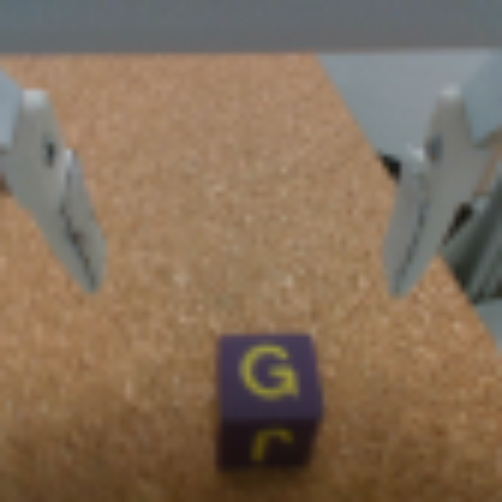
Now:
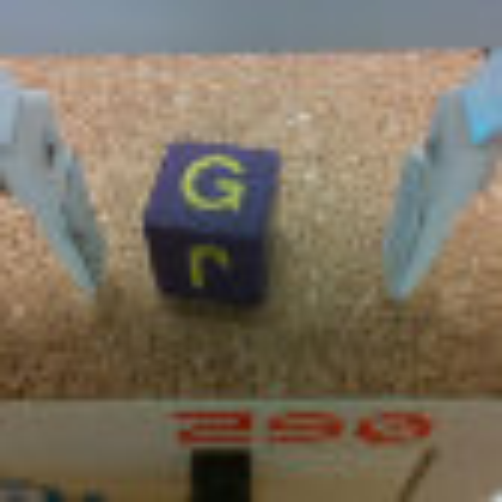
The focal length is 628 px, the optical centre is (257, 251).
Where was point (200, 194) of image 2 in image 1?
[260, 383]
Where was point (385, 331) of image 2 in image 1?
[413, 470]
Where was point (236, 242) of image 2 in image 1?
[300, 423]
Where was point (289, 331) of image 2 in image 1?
[338, 484]
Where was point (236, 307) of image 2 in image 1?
[288, 470]
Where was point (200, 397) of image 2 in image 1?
out of view
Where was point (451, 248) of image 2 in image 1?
[441, 383]
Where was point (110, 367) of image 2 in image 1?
out of view
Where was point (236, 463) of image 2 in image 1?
out of view
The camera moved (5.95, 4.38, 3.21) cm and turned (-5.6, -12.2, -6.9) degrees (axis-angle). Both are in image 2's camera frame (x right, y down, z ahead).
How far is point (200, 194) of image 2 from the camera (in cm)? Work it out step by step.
Same point in image 1: (260, 383)
Lens distortion: small
With the camera's turn undone = (260, 383) rotated by (5.6, 12.2, 6.9) degrees = (382, 330)
Disparity in x = 382 − 200 = 182 px
Pixels from centre = 382 − 257 = 125 px
Depth = (focal length × move right − pixels from centre × move ahead) / disparity = (628 × 5.95 − 125 × 3.21) / 182 = (3736.6 − 401.25) / 182 = 3335.35 / 182 = 18.3 cm
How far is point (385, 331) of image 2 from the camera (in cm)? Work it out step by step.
Same point in image 1: (413, 470)
Lens distortion: small
With the camera's turn undone = (413, 470) rotated by (5.6, 12.2, 6.9) degrees = (531, 443)
Disparity in x = 531 − 385 = 146 px
Pixels from centre = 531 − 257 = 274 px
Depth = (focal length × move right − pixels from centre × move ahead) / disparity = (628 × 5.95 − 274 × 3.21) / 146 = (3736.6 − 879.54) / 146 = 2857.06 / 146 = 19.6 cm
